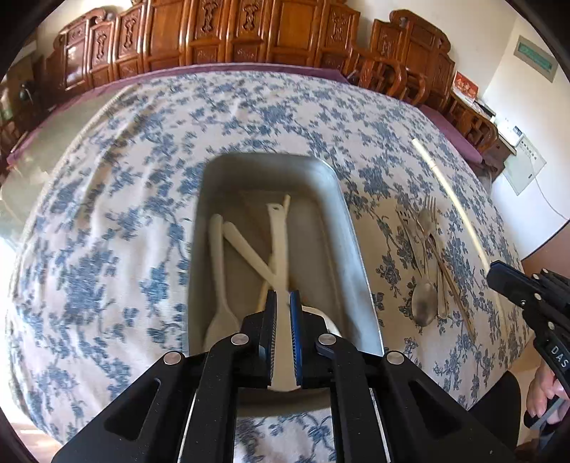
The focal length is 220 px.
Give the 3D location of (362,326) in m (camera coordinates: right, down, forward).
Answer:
(0.058, 0.063, 0.148)

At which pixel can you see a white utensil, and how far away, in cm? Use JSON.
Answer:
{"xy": [281, 246], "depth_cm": 19.9}

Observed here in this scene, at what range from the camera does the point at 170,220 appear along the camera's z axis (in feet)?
0.674

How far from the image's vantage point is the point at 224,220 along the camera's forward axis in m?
0.212

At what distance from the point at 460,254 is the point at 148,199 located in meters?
0.426

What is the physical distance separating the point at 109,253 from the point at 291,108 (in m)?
0.384

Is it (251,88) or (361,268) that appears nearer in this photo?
(361,268)

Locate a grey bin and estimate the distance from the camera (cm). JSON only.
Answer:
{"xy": [342, 210], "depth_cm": 18.3}

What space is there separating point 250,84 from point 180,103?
0.175 m

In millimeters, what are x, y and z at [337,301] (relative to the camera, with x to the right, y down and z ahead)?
(48, 53, 190)

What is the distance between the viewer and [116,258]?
174mm

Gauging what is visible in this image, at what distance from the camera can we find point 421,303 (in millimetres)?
202

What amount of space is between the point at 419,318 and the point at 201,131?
385 mm

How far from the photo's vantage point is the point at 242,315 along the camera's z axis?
0.169 meters

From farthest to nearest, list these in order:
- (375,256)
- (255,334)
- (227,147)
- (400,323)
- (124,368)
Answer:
(227,147)
(375,256)
(400,323)
(124,368)
(255,334)

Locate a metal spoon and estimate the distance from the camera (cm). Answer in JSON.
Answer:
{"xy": [424, 303], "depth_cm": 20.3}

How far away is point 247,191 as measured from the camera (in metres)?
0.231

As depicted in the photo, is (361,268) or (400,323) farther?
(400,323)

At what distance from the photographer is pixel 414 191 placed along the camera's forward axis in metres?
0.297

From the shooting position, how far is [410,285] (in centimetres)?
21.1
